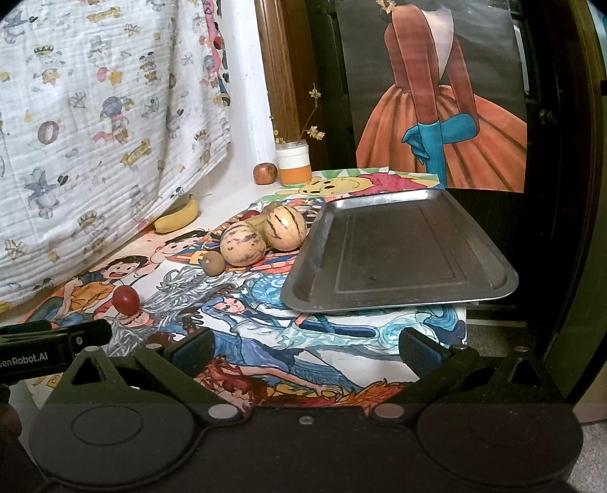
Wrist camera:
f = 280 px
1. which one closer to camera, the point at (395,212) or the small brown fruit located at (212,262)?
the small brown fruit located at (212,262)
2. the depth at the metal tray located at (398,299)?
about 21.8 cm
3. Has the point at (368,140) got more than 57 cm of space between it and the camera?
yes
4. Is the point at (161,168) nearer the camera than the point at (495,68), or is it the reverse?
the point at (161,168)
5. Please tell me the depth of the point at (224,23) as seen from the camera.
about 54.8 cm
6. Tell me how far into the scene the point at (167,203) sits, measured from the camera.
about 48.1 cm
